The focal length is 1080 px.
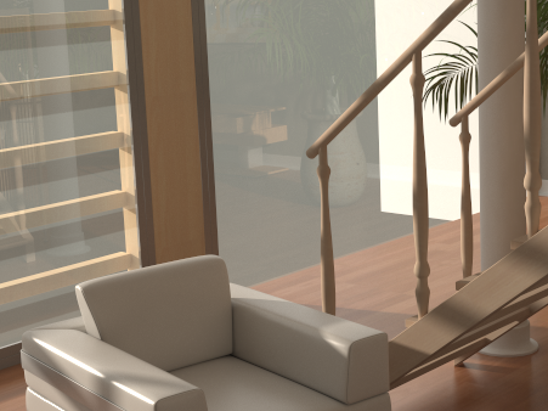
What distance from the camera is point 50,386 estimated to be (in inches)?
139

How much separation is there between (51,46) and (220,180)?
1.35m

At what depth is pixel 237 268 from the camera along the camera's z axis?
6127 millimetres

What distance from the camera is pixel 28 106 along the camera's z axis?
195 inches

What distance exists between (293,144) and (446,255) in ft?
3.98

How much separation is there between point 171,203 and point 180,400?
2727 millimetres

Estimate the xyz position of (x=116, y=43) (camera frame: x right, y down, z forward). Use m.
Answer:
(-0.78, -0.81, 5.30)

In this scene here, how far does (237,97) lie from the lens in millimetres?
5987

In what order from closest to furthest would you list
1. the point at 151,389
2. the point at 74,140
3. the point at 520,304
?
the point at 151,389
the point at 520,304
the point at 74,140

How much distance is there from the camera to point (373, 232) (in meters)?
7.03

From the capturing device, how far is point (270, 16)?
6117 millimetres

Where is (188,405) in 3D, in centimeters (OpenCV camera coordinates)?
(-24, 56, 304)

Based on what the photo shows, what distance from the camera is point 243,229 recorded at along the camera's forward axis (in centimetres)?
613

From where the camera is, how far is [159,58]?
18.1ft

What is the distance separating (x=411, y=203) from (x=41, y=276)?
3.02m

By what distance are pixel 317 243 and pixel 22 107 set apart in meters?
2.32

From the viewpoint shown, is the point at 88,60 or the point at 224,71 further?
the point at 224,71

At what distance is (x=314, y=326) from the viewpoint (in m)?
3.57

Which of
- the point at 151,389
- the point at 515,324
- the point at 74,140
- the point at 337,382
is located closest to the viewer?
the point at 151,389

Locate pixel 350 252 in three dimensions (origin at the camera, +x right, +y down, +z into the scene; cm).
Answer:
(48, 29, 688)

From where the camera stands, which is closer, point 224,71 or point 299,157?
point 224,71

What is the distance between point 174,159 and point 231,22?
2.79 feet

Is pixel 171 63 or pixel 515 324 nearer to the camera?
pixel 515 324
